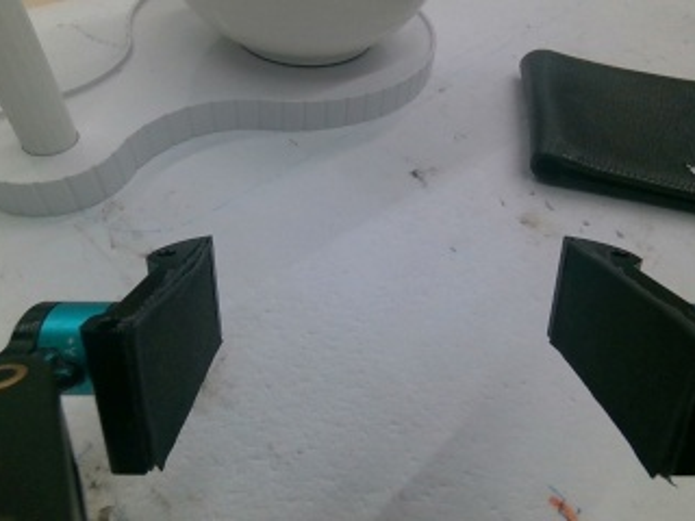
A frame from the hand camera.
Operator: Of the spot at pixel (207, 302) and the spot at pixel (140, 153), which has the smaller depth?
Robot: spot at pixel (207, 302)
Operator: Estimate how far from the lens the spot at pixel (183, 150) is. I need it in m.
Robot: 0.205
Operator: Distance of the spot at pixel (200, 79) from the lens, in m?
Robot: 0.219
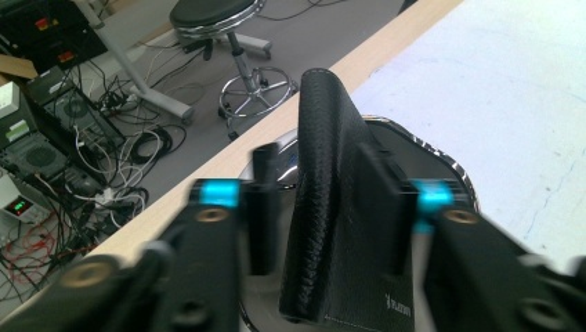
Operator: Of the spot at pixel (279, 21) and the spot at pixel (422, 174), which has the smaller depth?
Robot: spot at pixel (422, 174)
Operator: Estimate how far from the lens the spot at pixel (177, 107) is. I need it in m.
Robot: 1.390
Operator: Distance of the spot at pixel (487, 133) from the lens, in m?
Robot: 0.269
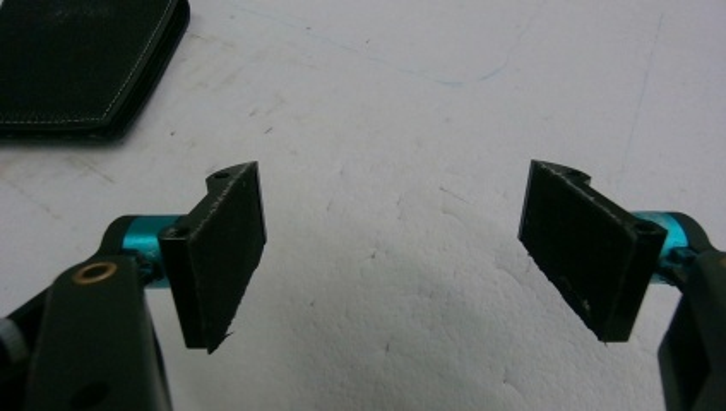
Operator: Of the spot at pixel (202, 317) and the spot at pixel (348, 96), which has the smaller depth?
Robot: spot at pixel (202, 317)
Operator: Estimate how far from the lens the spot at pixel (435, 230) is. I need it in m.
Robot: 0.144
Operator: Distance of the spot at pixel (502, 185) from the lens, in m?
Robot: 0.156
